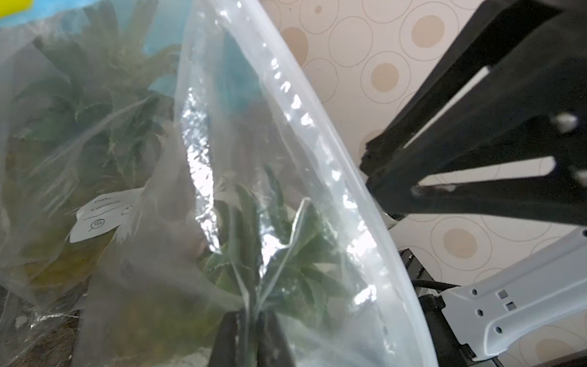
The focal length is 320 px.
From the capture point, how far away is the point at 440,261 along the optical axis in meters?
0.750

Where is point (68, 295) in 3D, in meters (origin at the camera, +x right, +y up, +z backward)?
(-0.194, -0.090, -0.258)

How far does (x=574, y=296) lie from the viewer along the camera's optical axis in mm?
348

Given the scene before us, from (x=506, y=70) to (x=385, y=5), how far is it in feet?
2.186

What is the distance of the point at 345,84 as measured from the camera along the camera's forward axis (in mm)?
755

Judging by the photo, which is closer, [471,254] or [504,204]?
[504,204]

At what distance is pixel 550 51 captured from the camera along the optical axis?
9.4cm

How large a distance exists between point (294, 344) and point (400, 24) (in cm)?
70.2

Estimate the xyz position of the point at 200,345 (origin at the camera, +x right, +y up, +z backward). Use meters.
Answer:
(-0.036, -0.057, -0.123)

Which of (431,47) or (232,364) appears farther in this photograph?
(431,47)

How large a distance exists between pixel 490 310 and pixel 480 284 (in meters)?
0.025

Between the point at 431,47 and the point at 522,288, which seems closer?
the point at 522,288

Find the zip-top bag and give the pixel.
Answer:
(290, 208)

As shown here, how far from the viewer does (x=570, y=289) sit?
34.9cm

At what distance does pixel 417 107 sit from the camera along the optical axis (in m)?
0.139

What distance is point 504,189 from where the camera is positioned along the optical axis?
12.9cm

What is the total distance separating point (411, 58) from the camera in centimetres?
67.3

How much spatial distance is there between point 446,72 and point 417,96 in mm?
13
